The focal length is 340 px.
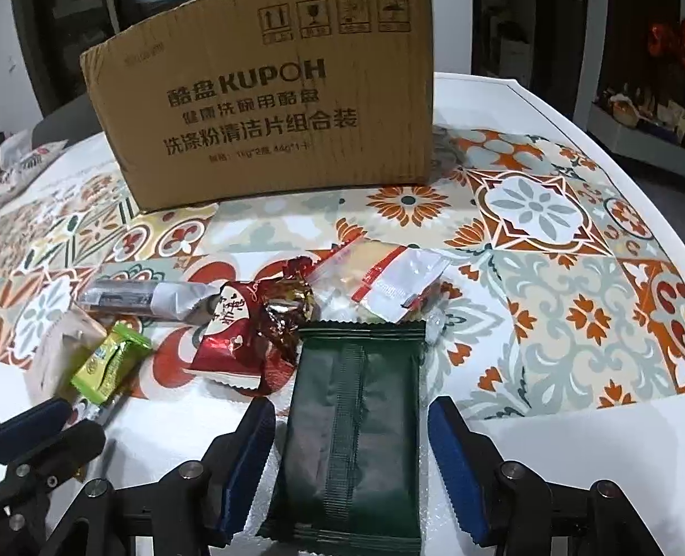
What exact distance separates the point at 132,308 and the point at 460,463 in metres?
0.173

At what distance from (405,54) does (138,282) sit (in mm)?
197

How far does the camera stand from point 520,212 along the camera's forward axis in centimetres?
20.6

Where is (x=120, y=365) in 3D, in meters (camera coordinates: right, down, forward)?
(-0.108, 0.040, 0.138)

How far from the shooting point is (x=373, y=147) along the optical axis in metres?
0.211

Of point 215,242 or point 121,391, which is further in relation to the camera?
point 215,242

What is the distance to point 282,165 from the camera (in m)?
0.224

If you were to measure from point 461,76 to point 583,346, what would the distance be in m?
0.542

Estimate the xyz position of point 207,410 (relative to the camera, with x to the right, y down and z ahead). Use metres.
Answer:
(-0.058, 0.056, 0.132)

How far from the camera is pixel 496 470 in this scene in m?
0.070

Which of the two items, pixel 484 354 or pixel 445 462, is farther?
pixel 484 354

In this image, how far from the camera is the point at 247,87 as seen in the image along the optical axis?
0.181 m

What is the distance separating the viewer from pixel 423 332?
13.7cm

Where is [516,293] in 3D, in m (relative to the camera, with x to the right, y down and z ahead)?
(0.088, 0.007, 0.159)

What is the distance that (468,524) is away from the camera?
6.5 centimetres

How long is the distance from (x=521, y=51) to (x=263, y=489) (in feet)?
11.985

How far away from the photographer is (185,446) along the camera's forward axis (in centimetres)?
12.1

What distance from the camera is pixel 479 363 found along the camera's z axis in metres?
0.135

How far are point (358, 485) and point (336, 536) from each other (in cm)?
2.0

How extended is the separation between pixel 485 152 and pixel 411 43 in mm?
145

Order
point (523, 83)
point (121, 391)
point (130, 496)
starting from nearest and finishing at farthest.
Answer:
point (130, 496), point (121, 391), point (523, 83)

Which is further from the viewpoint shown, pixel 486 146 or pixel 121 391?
pixel 486 146

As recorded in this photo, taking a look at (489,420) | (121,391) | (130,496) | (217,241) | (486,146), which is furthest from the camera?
(486,146)
